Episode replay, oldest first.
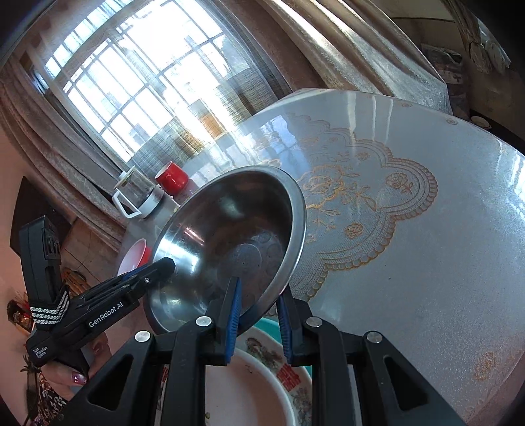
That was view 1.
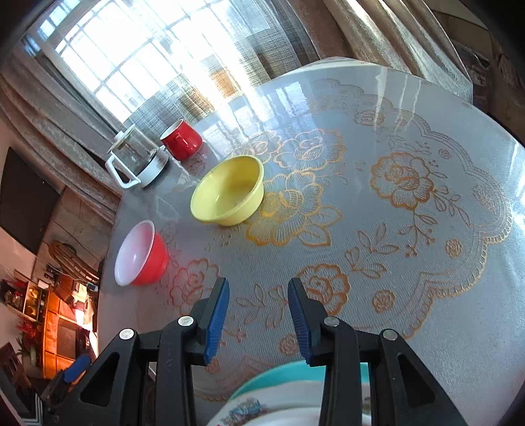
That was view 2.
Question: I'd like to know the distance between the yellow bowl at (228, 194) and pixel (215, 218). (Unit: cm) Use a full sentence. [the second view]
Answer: The direct distance between the yellow bowl at (228, 194) and pixel (215, 218) works out to 8.4 centimetres.

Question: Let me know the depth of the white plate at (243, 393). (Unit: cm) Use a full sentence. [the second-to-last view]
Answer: The photo places the white plate at (243, 393) at a depth of 13.8 centimetres.

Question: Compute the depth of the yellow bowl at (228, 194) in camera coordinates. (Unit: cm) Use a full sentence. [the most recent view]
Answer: Measured from the camera, the yellow bowl at (228, 194) is 30.5 centimetres away.

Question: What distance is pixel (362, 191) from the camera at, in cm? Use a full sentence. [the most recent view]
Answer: The z-distance from the camera to pixel (362, 191) is 20.6 centimetres.

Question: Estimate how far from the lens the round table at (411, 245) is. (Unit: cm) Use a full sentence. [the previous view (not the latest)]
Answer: The depth at the round table at (411, 245) is 15.7 centimetres.

